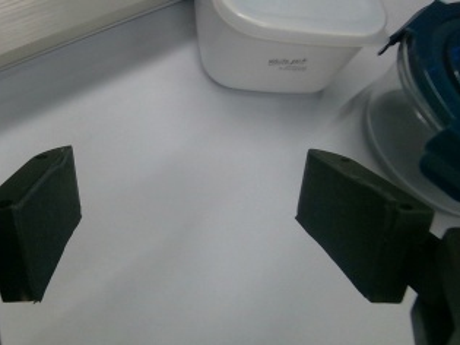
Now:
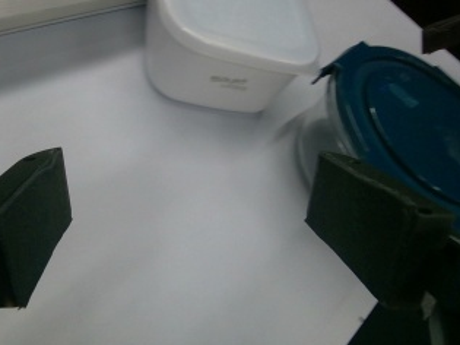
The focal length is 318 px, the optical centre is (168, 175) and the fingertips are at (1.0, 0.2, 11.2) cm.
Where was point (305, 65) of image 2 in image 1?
[371, 35]
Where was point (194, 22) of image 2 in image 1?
[250, 7]
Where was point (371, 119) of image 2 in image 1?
[456, 82]
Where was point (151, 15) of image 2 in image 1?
[200, 6]
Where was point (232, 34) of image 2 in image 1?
[289, 14]
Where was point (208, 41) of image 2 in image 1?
[263, 24]
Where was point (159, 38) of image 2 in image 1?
[212, 28]
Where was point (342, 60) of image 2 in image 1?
[414, 24]
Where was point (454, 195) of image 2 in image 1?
out of view
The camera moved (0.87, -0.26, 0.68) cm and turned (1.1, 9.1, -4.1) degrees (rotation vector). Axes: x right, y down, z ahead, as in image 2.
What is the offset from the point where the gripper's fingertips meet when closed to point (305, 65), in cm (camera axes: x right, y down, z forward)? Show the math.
Same point in image 1: (371, 35)
Lens distortion: small
Without the rotation = (371, 35) rotated by (-1.1, -9.1, 4.1) degrees = (313, 65)
Disparity in x = 313 − 305 = 8 px, too small to triangulate
Depth by eye ≈ 20.3 cm
Right of the camera ≈ 8.9 cm
Down from the camera ≈ -7.1 cm
From the fingertips = (right, down, depth) − fingertips = (8.9, -7.1, 20.3) − (1.0, 0.2, 11.2) = (7.9, -7.3, 9.1) cm
Would closing now pinch that exact spot? no
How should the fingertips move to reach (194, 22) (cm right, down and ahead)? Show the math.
Same point in image 1: (250, 7)
Lens distortion: small
Without the rotation = (250, 7) rotated by (-1.1, -9.1, 4.1) degrees = (208, 24)
Disparity in x = 208 − 194 = 14 px
Pixels from centre = 208 − 168 = 40 px
Depth = (focal length × move right − pixels from centre × move ahead) ÷ disparity = (318 × 0.87 − 40 × 0.68) ÷ 14 = (276.66 − 27.2) ÷ 14 = 249.46 ÷ 14 = 17.8 cm
Right of the camera = (x − centre x) × depth ÷ focal length = (194 − 168) × 17.8 ÷ 318 = 1.5 cm
Down from the camera = (y − centre y) × depth ÷ focal length = (22 − 175) × 17.8 ÷ 318 = -8.6 cm
From the fingertips = (right, down, depth) − fingertips = (1.5, -8.6, 17.8) − (1.0, 0.2, 11.2) = (0.5, -8.8, 6.6) cm
Would closing now pinch that exact spot? no
